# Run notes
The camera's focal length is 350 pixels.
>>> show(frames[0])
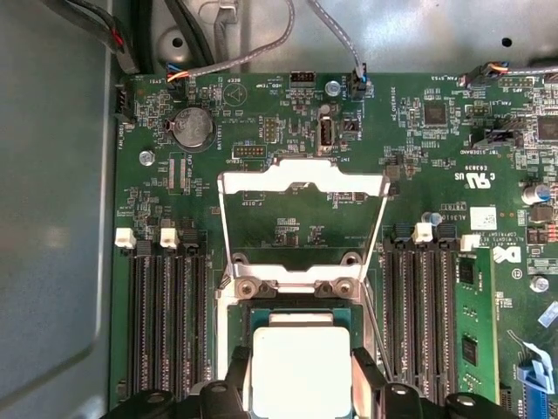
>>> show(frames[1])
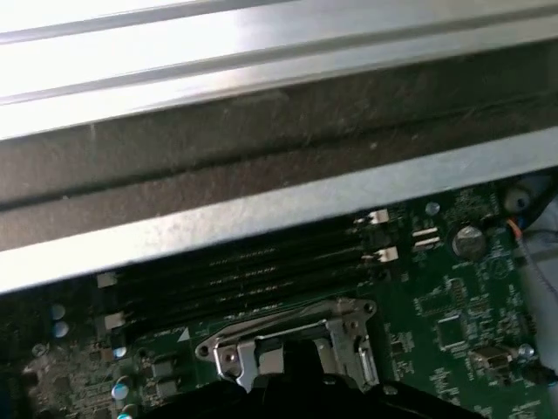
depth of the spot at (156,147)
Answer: 1.7 in
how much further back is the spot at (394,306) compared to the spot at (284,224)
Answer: 6.0 in
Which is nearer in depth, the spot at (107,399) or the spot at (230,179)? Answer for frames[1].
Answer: the spot at (230,179)
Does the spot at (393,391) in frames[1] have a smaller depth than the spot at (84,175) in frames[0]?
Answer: yes
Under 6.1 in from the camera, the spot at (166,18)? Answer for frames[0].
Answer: no
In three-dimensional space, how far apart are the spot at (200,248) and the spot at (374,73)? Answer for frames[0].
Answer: 4.9 in
